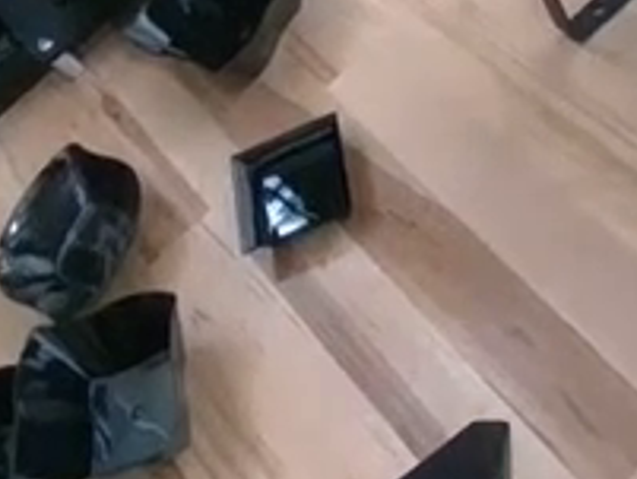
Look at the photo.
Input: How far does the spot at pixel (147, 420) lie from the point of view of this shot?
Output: Roughly 50.4 cm
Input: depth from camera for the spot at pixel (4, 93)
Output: Roughly 69.3 cm
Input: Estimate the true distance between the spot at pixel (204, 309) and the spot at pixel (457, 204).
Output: Roughly 14.1 cm
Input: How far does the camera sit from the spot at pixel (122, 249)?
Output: Roughly 57.4 cm
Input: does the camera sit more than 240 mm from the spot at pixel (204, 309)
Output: Yes
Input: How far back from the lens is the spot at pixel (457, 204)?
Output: Roughly 49.7 cm
